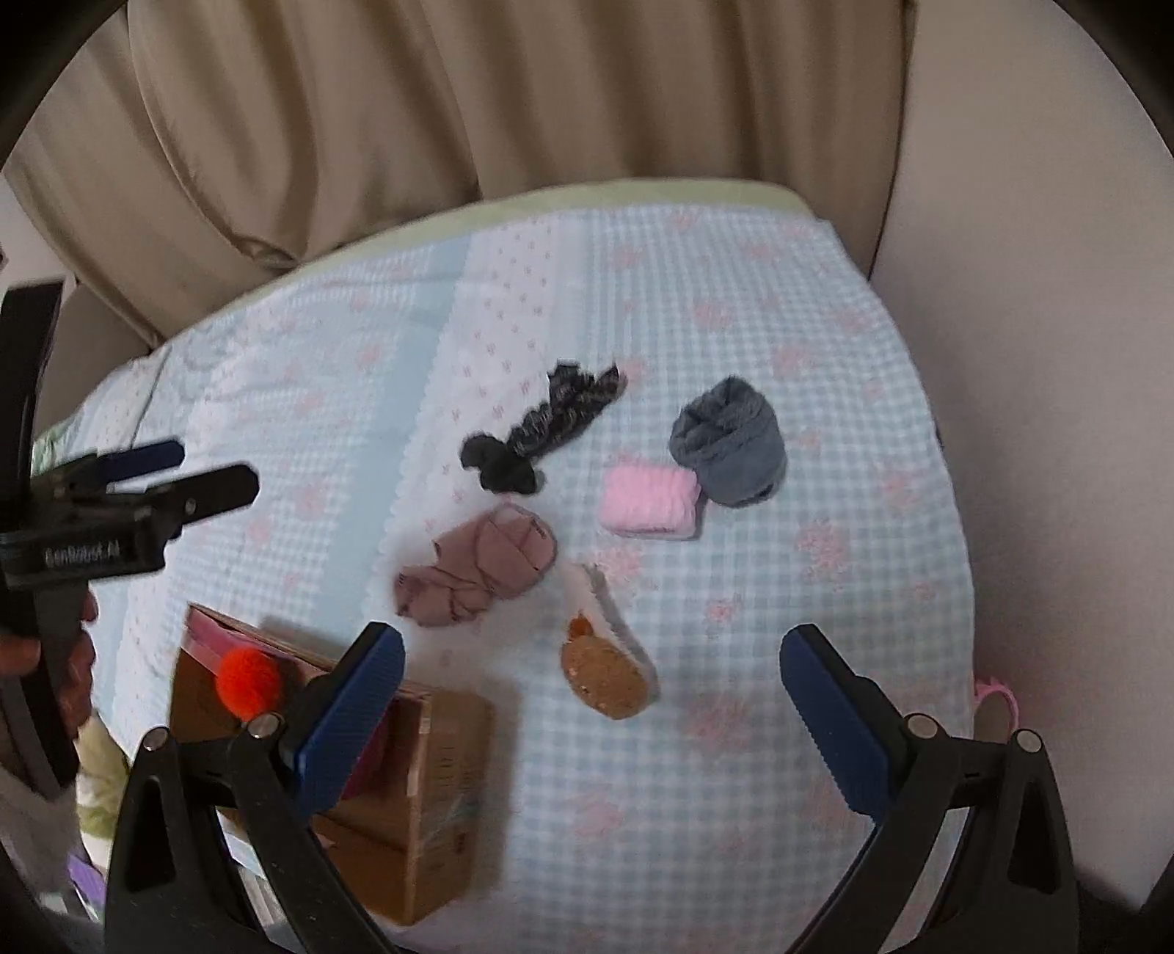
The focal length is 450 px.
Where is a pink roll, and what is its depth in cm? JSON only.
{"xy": [650, 500], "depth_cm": 32.3}
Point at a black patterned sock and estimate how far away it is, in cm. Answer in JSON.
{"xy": [551, 434], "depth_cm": 38.5}
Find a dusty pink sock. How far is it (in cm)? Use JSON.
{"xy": [485, 566], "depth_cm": 34.4}
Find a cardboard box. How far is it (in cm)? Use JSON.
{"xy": [441, 764], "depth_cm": 23.1}
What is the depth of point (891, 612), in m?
0.279
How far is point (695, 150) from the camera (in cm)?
60.3
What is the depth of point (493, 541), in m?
0.351
